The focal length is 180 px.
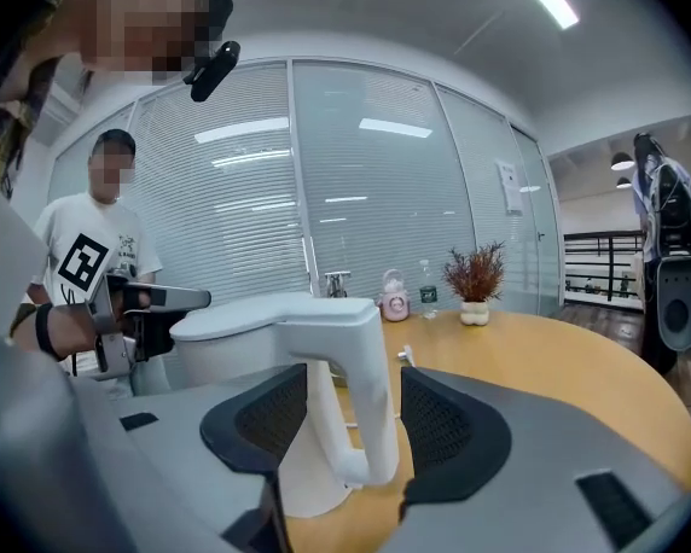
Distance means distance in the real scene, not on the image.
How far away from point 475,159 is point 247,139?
149.6 cm

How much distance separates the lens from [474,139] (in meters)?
1.03

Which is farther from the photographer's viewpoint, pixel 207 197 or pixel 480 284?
pixel 207 197

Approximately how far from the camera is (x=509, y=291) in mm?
1179

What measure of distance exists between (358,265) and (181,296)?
75.5 centimetres

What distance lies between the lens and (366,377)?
0.10m

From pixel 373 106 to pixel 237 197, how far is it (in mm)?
935

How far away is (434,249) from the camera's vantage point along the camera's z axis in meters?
0.98

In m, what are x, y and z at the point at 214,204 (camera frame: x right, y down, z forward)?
(-0.602, -0.327, 0.705)

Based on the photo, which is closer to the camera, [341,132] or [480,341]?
[480,341]

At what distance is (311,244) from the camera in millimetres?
821

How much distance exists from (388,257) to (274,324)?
85.6cm

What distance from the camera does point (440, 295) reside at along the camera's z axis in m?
1.00

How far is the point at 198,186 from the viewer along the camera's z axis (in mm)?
678

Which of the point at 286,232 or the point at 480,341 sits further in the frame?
the point at 286,232

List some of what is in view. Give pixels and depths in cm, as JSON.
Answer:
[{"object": "kettle handle", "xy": [363, 353], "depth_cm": 9.8}, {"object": "potted plant", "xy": [476, 283], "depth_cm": 45.6}, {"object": "pink container", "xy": [392, 298], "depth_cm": 67.6}]

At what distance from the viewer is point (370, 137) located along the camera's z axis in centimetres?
85.2

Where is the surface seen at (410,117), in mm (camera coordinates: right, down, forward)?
(404, -1013, 901)
